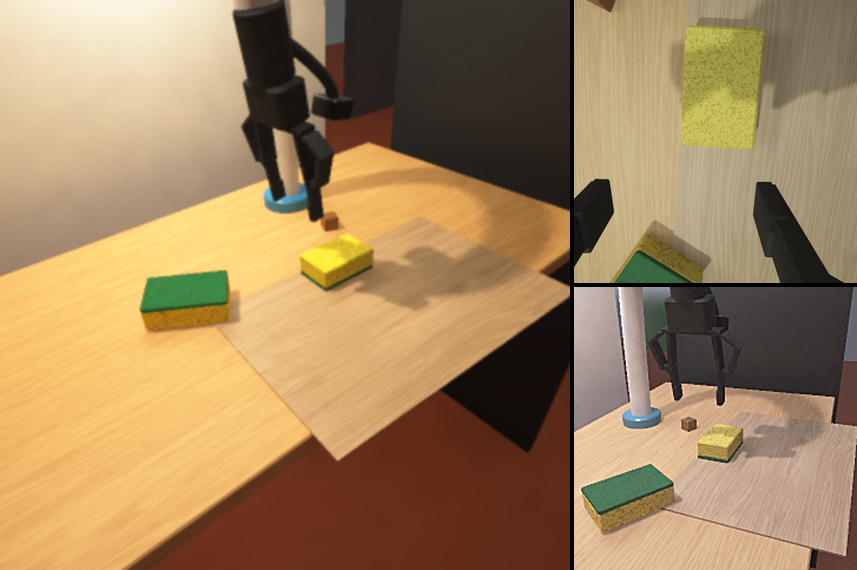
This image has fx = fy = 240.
1. Figure out whether point (650,127) or the sponge at (721,86) is nearer the camera.
The sponge at (721,86).
2. Tell me the distance between the camera and point (673,21). Roughly is fine. Spell it out.
Twenty-one centimetres.
3. What's the distance between the sponge at (721,86) and point (599,172)? Roughly is fine. Spell it out.
Fifteen centimetres.
